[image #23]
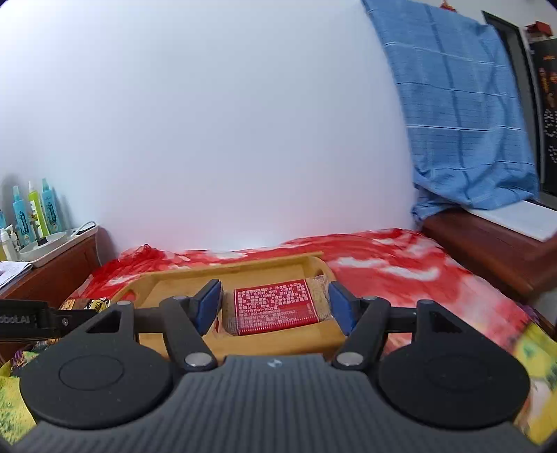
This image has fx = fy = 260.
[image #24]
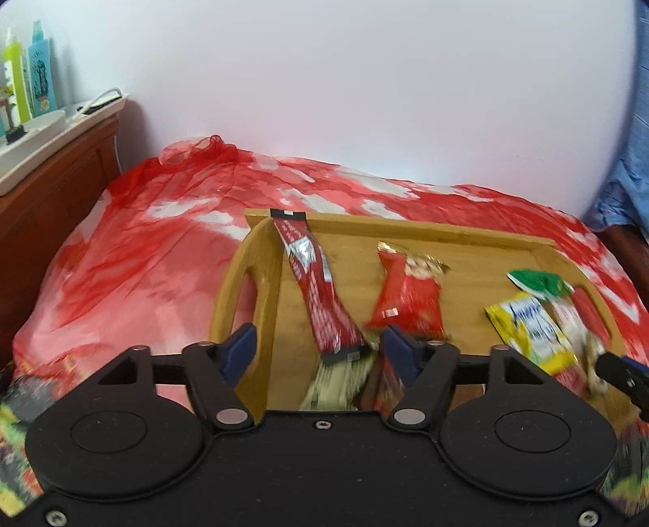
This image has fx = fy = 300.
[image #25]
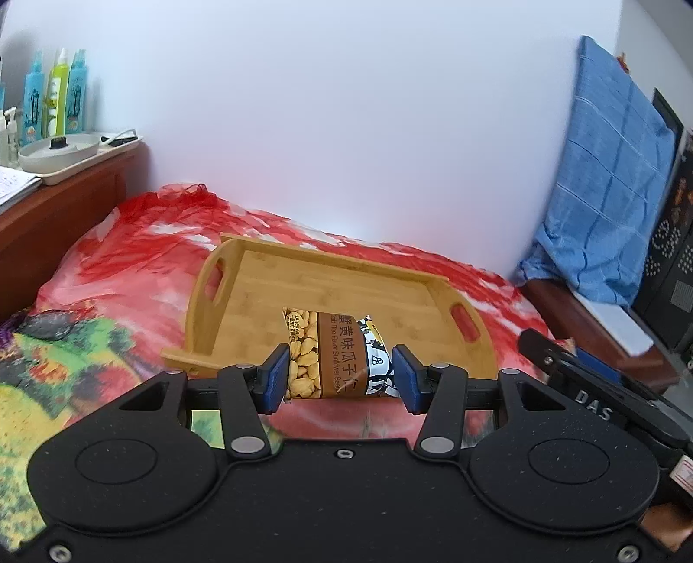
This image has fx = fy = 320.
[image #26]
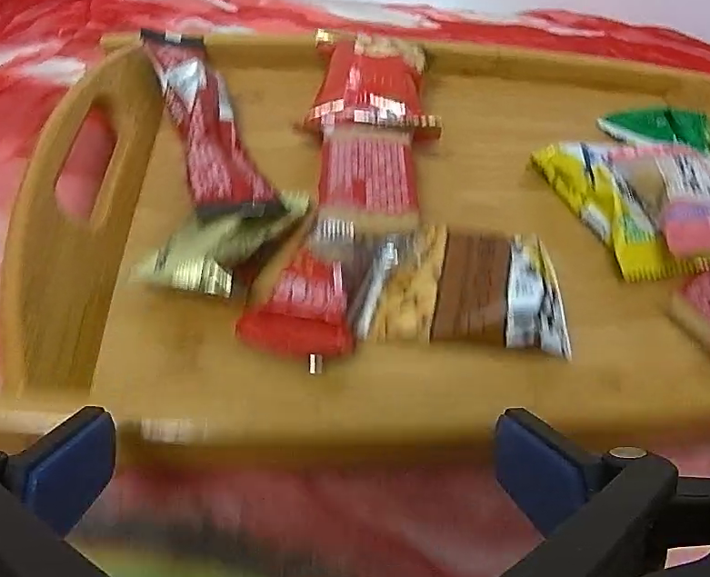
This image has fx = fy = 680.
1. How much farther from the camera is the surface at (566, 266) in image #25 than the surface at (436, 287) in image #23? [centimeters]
28.5
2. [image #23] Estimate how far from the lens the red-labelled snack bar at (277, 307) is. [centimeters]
13.2
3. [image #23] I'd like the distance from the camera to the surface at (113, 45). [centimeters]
54.3
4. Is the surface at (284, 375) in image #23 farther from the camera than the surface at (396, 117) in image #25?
no
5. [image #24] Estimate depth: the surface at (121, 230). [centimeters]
30.5
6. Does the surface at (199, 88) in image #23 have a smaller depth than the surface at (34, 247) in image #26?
no
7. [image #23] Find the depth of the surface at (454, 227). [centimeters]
49.3
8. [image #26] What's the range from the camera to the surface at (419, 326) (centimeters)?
22.2
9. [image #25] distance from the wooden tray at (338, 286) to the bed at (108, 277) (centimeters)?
32.4
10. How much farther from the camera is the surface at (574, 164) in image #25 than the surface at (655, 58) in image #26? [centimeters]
8.5
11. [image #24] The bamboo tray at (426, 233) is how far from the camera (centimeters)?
30.0
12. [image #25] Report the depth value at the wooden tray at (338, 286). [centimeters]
45.7
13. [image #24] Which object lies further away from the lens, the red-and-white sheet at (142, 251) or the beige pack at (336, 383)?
red-and-white sheet
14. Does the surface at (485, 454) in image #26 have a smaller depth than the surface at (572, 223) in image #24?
yes
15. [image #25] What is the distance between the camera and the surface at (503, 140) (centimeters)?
61.3
